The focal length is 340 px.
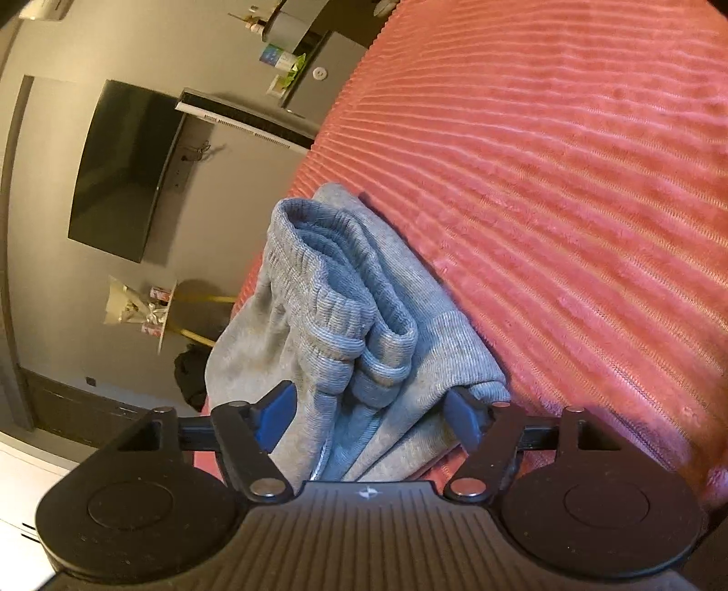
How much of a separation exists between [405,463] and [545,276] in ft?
0.36

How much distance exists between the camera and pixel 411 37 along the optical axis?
355mm

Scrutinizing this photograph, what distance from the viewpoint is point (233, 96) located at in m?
1.36

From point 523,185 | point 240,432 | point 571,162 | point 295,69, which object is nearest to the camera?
point 240,432

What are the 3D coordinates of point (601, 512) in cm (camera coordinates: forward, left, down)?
(4.3, -4.2, 3.7)

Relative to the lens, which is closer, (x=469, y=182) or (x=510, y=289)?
(x=510, y=289)

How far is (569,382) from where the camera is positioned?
0.12 metres

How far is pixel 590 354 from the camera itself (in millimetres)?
118

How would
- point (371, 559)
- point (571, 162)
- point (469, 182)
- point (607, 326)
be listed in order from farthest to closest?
point (469, 182) → point (571, 162) → point (607, 326) → point (371, 559)

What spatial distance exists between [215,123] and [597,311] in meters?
1.94

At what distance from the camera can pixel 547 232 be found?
0.15 meters

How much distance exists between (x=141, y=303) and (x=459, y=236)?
6.434 ft

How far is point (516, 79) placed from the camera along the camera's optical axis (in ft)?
0.61

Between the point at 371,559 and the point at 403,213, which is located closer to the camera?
the point at 371,559

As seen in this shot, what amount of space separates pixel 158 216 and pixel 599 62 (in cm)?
209.5

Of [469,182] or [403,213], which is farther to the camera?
[403,213]

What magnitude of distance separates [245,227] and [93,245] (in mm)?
974

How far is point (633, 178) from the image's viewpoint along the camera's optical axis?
11.0 centimetres

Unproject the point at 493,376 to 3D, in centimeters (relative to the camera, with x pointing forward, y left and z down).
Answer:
(14.9, -5.7, 3.1)

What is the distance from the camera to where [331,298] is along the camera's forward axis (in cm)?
15.2

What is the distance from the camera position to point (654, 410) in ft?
0.29

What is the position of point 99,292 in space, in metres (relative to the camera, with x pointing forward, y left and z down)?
(1.717, 1.787, -0.110)

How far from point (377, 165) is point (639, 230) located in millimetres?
268
